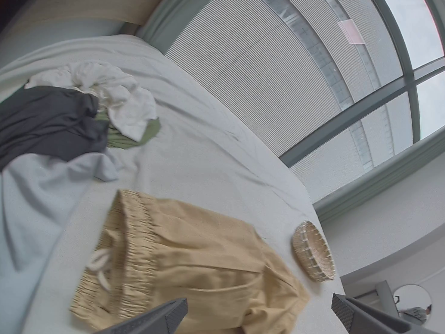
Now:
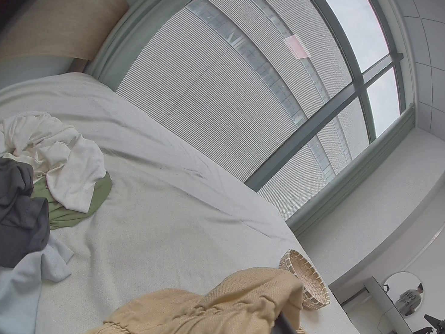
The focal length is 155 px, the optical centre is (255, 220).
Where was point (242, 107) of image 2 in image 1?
[286, 82]
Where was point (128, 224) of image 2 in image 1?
[170, 158]
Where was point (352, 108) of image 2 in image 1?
[400, 102]
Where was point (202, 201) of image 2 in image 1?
[235, 158]
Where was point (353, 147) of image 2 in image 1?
[397, 141]
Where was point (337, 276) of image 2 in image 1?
[351, 269]
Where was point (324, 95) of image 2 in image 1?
[373, 82]
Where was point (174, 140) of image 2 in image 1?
[217, 104]
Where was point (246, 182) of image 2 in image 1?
[281, 156]
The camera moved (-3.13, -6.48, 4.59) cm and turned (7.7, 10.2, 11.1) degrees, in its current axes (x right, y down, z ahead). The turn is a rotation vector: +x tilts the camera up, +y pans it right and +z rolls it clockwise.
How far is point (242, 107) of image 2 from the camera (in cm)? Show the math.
Same point in image 1: (286, 82)
Lens distortion: too large to triangulate
Depth by eye ≈ 102.2 cm
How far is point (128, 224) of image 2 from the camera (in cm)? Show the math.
Same point in image 1: (170, 158)
Lens distortion: too large to triangulate
Depth by eye ≈ 24.8 cm
